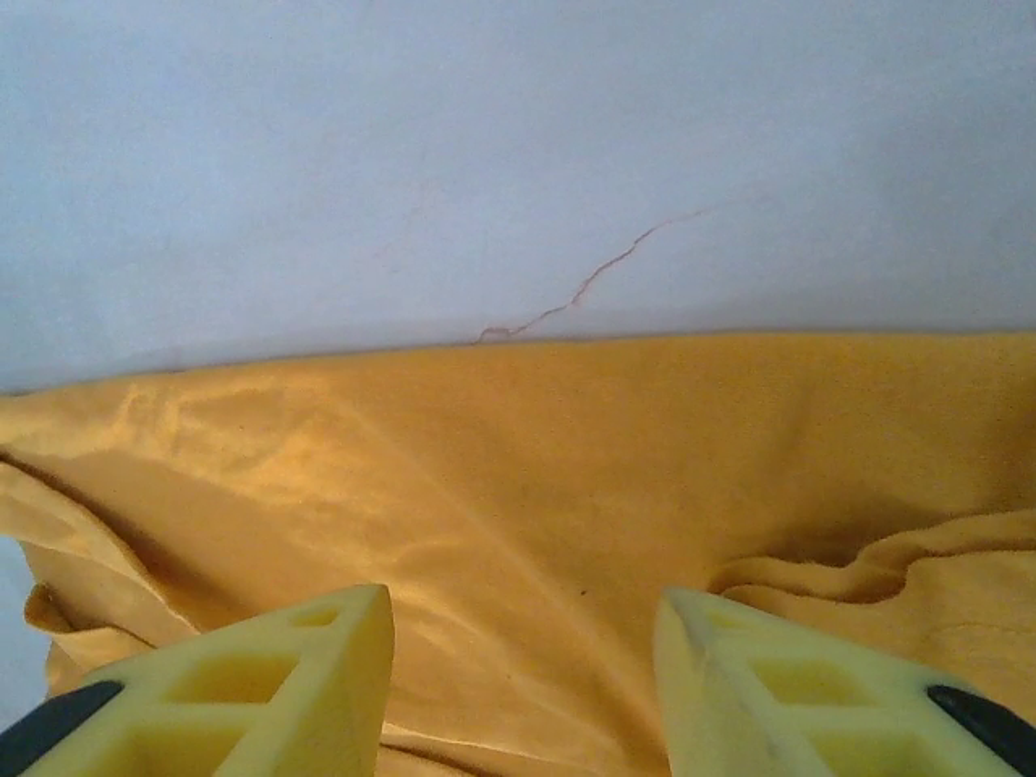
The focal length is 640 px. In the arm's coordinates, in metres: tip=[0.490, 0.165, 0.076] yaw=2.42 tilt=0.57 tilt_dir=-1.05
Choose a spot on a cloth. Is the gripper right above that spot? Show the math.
Cloth: at (839, 484)
Where the gripper would land: (657, 478)
Offset right in the picture: about 0.035 m
Offset up in the picture: about 0.008 m
Picture right, in the arm's axes = (cos(yaw), sin(yaw)) = (cos(2.42), sin(2.42)) = (-0.751, 0.661)
Picture up, in the arm's axes = (-sin(yaw), cos(yaw)) = (-0.661, -0.751)
Move = offset right * picture right + offset up * picture up = 0.035 * (-0.751, 0.661) + 0.008 * (-0.661, -0.751) = (-0.032, 0.017) m
Goal = tip + move = (0.490, 0.165) + (-0.032, 0.017) = (0.458, 0.182) m
Distance to move = sqrt((-0.032)^2 + 0.017^2) = 0.036 m
Lined up (within 0.02 m)? 0.036 >= 0.02, so no
